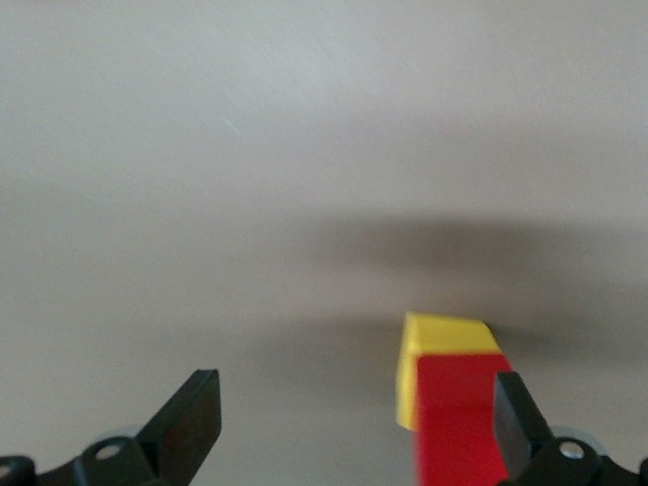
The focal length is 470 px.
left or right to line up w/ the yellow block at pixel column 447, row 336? right
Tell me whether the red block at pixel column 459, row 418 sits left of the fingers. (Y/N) N
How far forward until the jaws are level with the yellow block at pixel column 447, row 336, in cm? 9.9
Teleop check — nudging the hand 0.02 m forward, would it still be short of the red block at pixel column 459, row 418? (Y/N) Y
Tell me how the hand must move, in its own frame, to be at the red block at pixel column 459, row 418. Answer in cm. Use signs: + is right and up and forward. (4.1, -3.3, 3.3)
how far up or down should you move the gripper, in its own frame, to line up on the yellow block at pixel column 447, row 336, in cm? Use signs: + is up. -2.1
